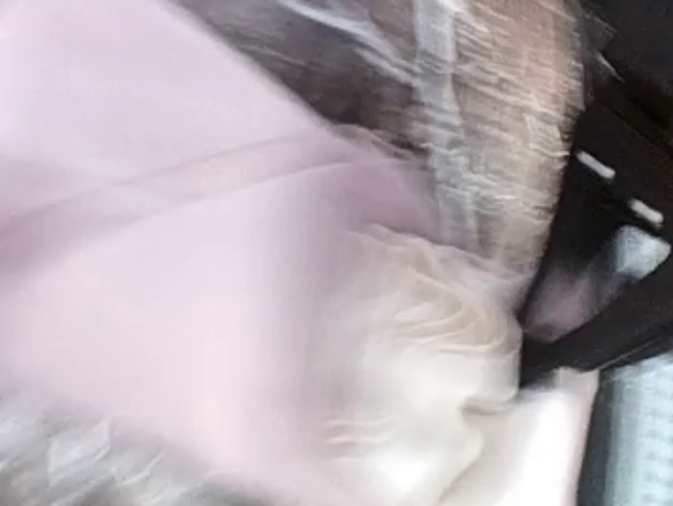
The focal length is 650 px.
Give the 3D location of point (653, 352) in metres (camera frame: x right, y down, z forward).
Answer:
(0.082, 0.025, 0.153)

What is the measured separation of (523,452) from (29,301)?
4.84 inches

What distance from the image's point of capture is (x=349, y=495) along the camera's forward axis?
154 mm

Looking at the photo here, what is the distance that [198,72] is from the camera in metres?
0.15

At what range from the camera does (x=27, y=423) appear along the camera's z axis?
11.0 centimetres

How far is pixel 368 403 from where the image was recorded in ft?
0.52

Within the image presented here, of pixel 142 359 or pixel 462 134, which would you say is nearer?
pixel 142 359

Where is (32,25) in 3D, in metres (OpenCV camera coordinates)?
(-0.066, -0.051, 0.125)

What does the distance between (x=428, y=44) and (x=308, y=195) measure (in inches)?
3.46

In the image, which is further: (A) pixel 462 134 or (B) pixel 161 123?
(A) pixel 462 134

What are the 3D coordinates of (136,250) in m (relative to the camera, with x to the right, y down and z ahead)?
(-0.042, -0.001, 0.133)

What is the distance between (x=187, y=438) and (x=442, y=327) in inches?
2.83

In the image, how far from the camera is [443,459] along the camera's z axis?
6.22 inches

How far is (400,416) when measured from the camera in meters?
0.16

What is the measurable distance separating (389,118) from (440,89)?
0.03m

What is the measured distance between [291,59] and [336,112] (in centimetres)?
2.0

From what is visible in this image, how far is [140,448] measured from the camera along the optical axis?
124mm

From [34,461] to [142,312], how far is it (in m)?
0.04

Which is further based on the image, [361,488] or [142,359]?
[361,488]

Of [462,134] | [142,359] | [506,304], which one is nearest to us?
[142,359]

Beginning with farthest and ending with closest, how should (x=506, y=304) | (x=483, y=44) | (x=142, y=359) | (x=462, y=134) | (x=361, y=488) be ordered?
(x=483, y=44) → (x=462, y=134) → (x=506, y=304) → (x=361, y=488) → (x=142, y=359)

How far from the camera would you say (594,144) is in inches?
6.37

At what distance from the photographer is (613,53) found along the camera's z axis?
136mm
